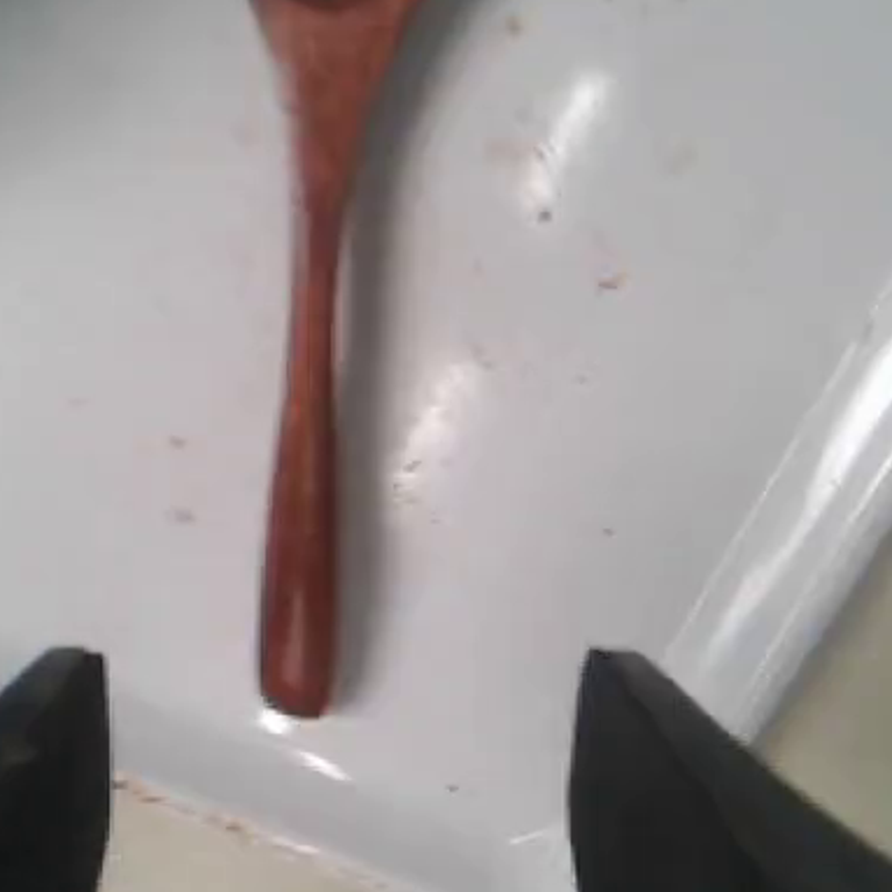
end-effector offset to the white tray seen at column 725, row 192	Right: 6.3 centimeters, up: 4.1 centimeters and forward: 9.1 centimeters.
